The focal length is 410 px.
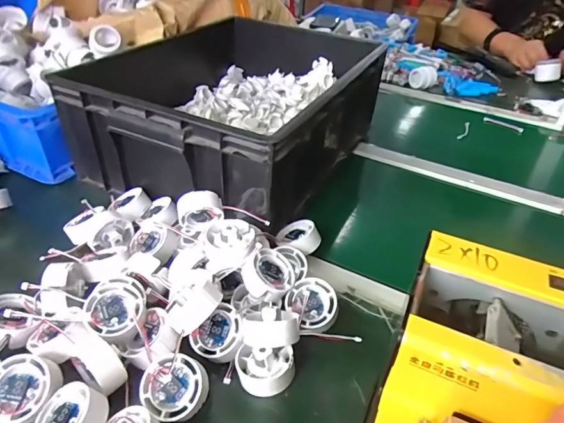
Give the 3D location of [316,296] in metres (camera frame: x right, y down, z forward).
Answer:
(0.037, 0.091, 0.438)

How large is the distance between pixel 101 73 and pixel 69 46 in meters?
0.136

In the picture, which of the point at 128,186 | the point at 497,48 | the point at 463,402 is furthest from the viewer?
the point at 497,48

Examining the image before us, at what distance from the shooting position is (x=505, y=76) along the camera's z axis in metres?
1.140

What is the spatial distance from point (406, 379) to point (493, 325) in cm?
7.5

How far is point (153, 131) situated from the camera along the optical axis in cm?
48.9

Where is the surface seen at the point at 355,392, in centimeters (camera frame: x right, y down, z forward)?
(6.9, 17.1, 38.9)

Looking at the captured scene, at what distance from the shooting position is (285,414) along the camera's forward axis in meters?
0.368

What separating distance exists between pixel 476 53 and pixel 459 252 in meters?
1.147

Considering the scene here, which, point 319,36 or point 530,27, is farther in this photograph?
point 530,27

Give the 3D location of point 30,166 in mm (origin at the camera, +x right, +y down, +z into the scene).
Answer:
(-382, -68, 623)

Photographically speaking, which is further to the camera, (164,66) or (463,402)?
(164,66)

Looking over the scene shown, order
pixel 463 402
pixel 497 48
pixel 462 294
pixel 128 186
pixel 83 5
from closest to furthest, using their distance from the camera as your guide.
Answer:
1. pixel 463 402
2. pixel 462 294
3. pixel 128 186
4. pixel 83 5
5. pixel 497 48

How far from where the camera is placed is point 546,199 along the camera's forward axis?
672 mm

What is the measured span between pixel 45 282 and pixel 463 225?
40.52 inches

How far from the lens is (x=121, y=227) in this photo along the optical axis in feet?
1.714

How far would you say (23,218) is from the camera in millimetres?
599

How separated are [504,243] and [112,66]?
1.012m

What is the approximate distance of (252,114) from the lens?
0.720m

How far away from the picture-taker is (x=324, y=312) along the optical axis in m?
0.427

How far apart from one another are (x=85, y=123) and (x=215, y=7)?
43.8 cm

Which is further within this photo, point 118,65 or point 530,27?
point 530,27

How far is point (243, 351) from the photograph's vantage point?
39.6 centimetres
